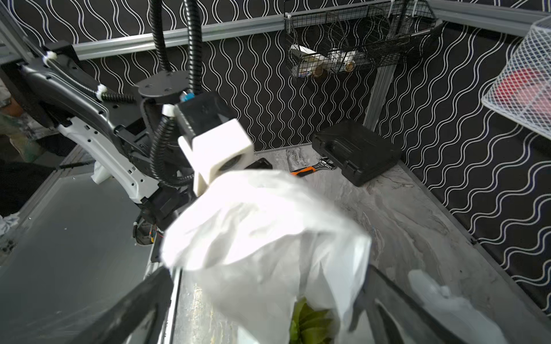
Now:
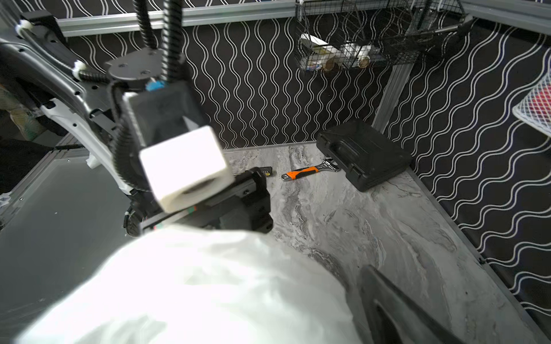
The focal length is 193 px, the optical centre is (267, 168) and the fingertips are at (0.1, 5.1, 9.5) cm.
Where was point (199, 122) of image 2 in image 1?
[229, 116]
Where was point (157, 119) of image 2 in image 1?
[201, 117]
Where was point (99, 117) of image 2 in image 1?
[122, 132]
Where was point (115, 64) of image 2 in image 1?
[141, 85]
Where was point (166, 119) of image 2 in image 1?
[206, 116]
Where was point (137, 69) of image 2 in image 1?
[161, 88]
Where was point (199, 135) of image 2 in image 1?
[230, 125]
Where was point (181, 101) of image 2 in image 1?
[214, 103]
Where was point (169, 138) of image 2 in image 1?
[211, 128]
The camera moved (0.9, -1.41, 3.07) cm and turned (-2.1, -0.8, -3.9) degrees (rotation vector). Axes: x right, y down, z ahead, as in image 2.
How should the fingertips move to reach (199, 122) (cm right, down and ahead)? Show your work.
Match in image 1: (229, 116)
Lens distortion: small
With the camera's turn undone = (229, 116) rotated by (2.1, 0.8, 3.9) degrees = (235, 106)
Shift in x = 235 − 199 = 36 px
Pixels from centre = 235 − 267 = -32 px
Depth = (focal length × move right − pixels from centre × move ahead) ÷ shift = (193 × 0.9 − (-32) × 3.07) ÷ 36 = (173.7 − (-98.24)) ÷ 36 = 271.94 ÷ 36 = 7.6 cm
Right of the camera = (x − centre x) × depth ÷ focal length = (199 − 267) × 7.6 ÷ 193 = -2.7 cm
Down from the camera = (y − centre y) × depth ÷ focal length = (122 − 168) × 7.6 ÷ 193 = -1.8 cm
From the fingertips = (right, down, depth) − fingertips = (-2.7, -1.8, 7.6) − (0.1, 5.1, 9.5) = (-2.8, -6.9, -1.9) cm
Is that point where the fingertips would close? no
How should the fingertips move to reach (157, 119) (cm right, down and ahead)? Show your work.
Match in image 1: (201, 117)
Lens distortion: small
With the camera's turn undone = (201, 117) rotated by (2.1, 0.8, 3.9) degrees = (207, 105)
Shift in x = 207 − 157 = 50 px
Pixels from centre = 207 − 267 = -60 px
Depth = (focal length × move right − pixels from centre × move ahead) ÷ shift = (193 × 0.9 − (-60) × 3.07) ÷ 50 = (173.7 − (-184.2)) ÷ 50 = 357.9 ÷ 50 = 7.2 cm
Right of the camera = (x − centre x) × depth ÷ focal length = (157 − 267) × 7.2 ÷ 193 = -4.1 cm
Down from the camera = (y − centre y) × depth ÷ focal length = (119 − 168) × 7.2 ÷ 193 = -1.8 cm
From the fingertips = (right, down, depth) − fingertips = (-4.1, -1.8, 7.2) − (0.1, 5.1, 9.5) = (-4.2, -6.9, -2.3) cm
Is that point where the fingertips would close? no
